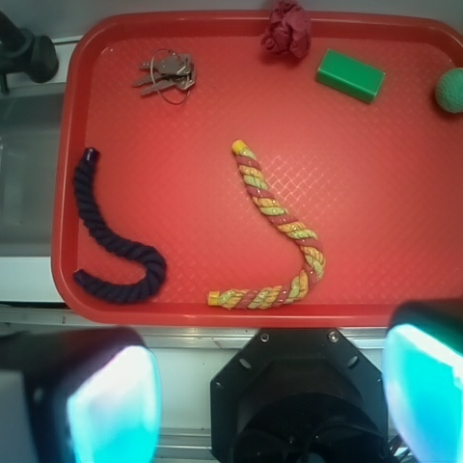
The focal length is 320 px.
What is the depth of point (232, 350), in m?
0.289
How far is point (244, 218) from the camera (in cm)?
29.9
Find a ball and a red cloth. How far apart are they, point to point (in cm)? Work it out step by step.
Ball: at (457, 89), depth: about 29.0 cm
Red cloth: at (286, 31), depth: about 27.9 cm
Difference across the image: about 16.9 cm
Depth difference = 29.0 - 27.9 = 1.1 cm
Straight-line distance = sqrt(difference across the image^2 + depth difference^2) = sqrt(16.9^2 + 1.1^2) = 16.9 cm
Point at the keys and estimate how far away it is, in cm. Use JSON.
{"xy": [165, 74], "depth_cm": 30.6}
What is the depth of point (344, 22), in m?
0.305
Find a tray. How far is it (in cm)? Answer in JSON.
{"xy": [269, 312], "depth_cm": 28.5}
